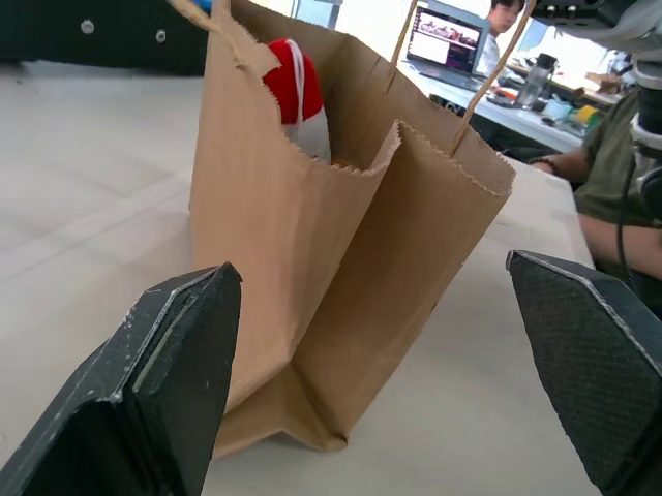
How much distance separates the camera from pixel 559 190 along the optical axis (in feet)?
2.132

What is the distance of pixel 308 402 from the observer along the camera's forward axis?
0.622ft

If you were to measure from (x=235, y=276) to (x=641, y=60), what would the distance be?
315 millimetres

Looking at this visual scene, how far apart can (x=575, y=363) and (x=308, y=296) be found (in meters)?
0.066

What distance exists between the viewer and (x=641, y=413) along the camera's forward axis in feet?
0.191

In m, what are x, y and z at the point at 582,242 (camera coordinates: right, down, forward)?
(0.310, -0.008, 0.499)

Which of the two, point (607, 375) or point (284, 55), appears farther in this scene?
point (284, 55)

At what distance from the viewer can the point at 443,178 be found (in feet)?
0.357

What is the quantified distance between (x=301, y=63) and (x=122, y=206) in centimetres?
19.9

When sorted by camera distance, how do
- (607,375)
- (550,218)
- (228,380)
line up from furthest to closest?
(550,218) > (228,380) > (607,375)

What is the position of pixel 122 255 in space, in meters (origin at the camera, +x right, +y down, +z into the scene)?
(-0.134, 0.005, 0.262)

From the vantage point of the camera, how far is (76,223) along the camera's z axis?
0.900 ft

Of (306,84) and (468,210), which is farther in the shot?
(306,84)

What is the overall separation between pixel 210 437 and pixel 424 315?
79 mm

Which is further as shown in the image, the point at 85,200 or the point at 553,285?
the point at 85,200

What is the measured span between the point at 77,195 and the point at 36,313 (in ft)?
0.398

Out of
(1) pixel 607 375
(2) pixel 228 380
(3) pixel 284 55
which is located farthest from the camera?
(3) pixel 284 55

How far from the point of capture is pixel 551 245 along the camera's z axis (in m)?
0.461

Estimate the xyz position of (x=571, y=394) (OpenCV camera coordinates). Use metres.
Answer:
(0.045, 0.027, 0.075)

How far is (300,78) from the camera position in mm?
179

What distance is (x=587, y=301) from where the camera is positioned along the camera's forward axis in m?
0.070

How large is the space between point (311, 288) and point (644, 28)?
0.234m

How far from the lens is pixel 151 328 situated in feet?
0.210
